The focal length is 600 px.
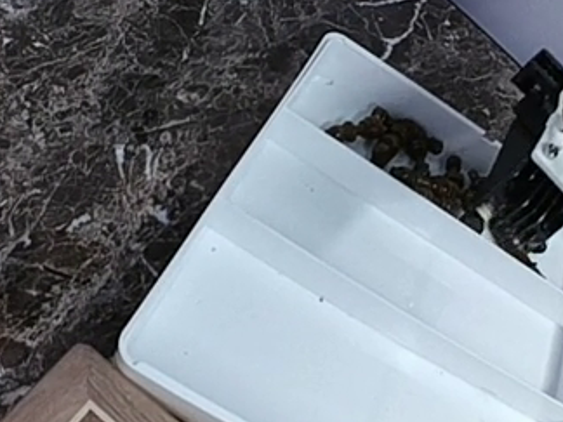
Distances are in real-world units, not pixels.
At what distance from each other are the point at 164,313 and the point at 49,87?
0.519 feet

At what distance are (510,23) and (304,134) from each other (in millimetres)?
363

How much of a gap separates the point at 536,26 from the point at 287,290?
437mm

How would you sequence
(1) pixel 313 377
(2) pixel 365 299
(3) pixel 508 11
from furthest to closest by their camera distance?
1. (3) pixel 508 11
2. (2) pixel 365 299
3. (1) pixel 313 377

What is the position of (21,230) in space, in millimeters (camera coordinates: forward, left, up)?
(299, 139, -12)

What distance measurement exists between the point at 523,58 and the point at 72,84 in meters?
0.485

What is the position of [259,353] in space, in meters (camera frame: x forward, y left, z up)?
(0.313, 0.012, -0.076)

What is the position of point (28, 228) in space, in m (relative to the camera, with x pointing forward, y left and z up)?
(0.302, 0.136, -0.011)

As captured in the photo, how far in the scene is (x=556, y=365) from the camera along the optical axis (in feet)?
1.245

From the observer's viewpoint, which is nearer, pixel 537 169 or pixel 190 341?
pixel 537 169

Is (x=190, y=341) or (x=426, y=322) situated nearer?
(x=190, y=341)

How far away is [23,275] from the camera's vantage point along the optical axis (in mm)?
289

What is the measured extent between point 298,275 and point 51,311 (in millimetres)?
138

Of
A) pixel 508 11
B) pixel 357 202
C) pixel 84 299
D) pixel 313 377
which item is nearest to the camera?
pixel 84 299

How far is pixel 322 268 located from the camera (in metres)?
0.333

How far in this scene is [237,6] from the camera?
1.442 ft

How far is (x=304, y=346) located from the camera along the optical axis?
0.325 meters

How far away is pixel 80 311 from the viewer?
292 millimetres

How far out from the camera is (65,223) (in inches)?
12.25

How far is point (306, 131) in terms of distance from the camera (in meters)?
0.368

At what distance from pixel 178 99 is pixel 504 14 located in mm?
406

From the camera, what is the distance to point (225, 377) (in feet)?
0.983

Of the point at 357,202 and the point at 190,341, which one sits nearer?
the point at 190,341
